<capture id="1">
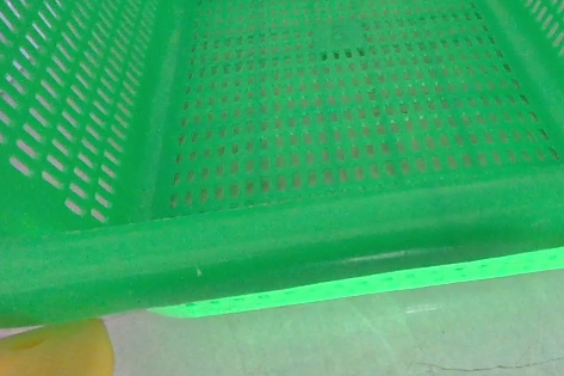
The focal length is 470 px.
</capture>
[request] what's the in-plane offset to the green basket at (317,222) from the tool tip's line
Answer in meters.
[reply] left by 0.00 meters, up by 0.03 meters
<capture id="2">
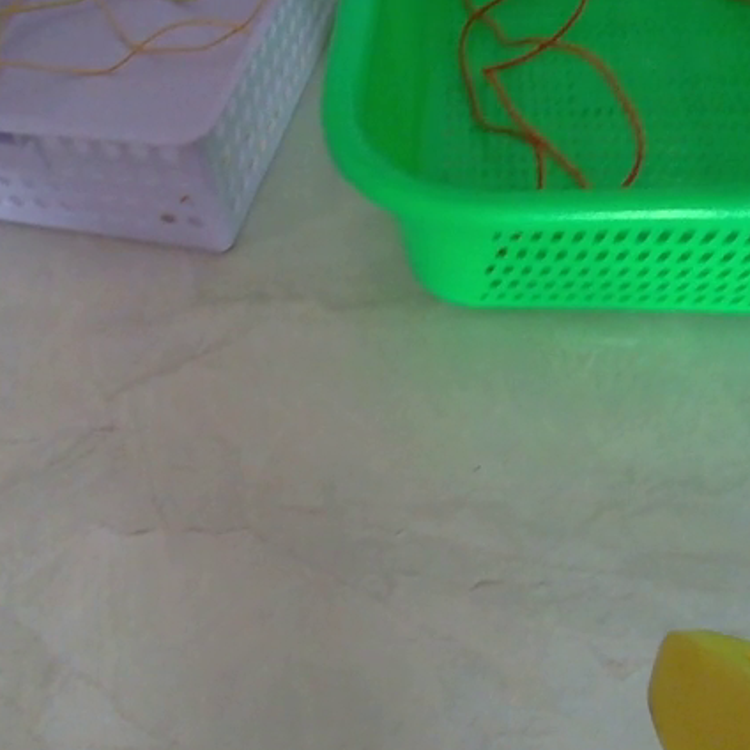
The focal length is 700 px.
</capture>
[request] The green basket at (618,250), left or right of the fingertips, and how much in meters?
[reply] right by 0.12 meters
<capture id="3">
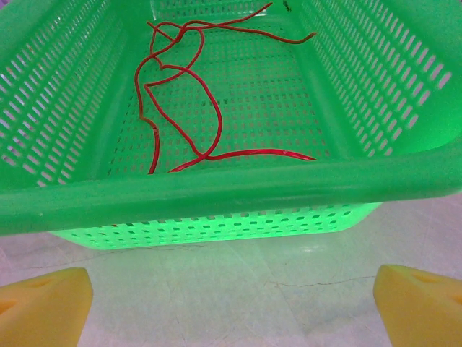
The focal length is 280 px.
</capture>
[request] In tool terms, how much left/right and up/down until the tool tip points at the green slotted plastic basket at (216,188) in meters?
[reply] left by 0.00 meters, up by 0.03 meters
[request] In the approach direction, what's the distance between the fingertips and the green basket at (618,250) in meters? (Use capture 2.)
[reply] 0.19 meters
